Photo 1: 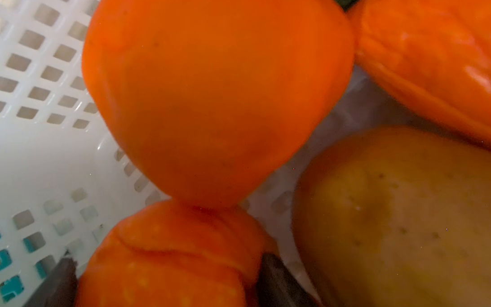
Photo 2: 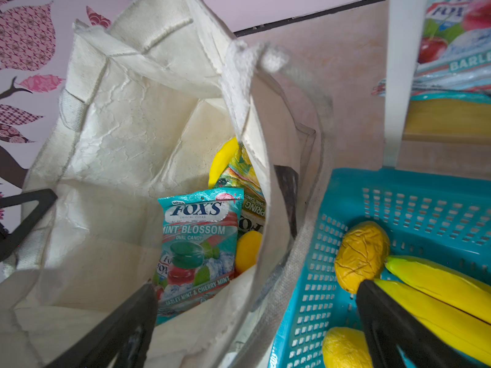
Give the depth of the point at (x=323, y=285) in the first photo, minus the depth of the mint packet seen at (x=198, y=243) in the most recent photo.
-7.5 in

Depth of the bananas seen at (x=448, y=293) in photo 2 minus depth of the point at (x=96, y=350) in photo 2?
5.1 in

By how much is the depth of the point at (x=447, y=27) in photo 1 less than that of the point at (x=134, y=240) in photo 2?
10.0 in

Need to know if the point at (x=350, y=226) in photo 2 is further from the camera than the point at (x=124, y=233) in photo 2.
No

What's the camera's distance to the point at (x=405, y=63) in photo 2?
3.6 in

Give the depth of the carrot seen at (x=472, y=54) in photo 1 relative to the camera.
3.1 in

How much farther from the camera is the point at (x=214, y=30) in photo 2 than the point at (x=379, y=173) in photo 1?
1.3 in

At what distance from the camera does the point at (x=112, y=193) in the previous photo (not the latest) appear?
5.7 in

